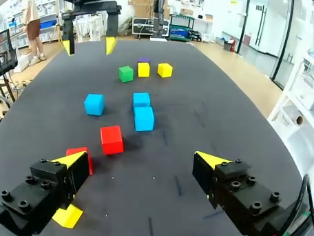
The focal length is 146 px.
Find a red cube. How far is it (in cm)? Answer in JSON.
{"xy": [111, 139], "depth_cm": 19.6}
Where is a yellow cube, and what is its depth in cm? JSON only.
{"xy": [67, 216], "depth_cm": 10.2}
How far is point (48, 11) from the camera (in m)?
2.845
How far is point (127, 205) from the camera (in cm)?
14.9
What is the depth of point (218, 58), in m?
2.894
